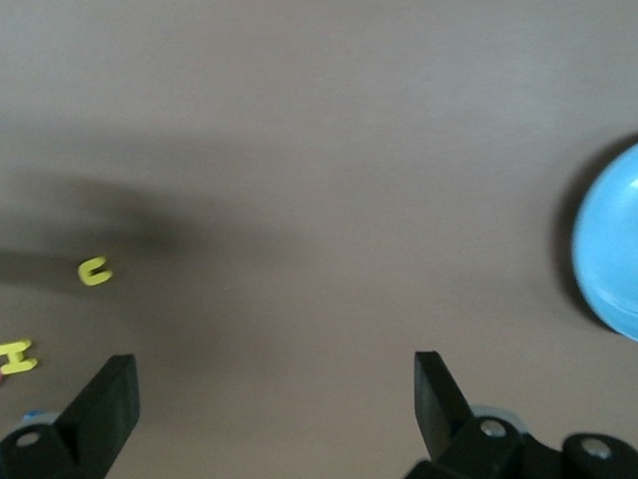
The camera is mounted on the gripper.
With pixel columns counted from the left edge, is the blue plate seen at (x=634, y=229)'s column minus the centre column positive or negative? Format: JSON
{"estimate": "positive"}
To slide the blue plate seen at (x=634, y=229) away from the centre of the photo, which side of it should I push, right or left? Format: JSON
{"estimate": "left"}
